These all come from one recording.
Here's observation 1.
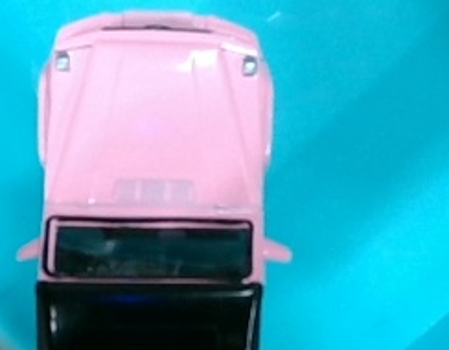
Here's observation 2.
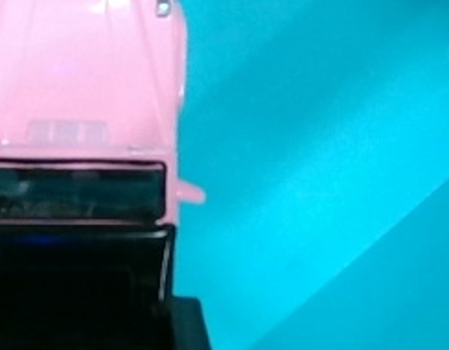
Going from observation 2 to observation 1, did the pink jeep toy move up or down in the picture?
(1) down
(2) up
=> (1) down
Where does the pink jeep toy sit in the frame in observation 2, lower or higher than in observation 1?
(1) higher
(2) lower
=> (1) higher
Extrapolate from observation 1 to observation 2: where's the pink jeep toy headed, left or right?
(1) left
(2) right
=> (1) left
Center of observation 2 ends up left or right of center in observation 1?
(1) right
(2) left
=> (1) right
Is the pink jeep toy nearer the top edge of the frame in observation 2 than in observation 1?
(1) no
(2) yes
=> (2) yes
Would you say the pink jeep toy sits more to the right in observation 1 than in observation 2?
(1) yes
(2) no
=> (1) yes
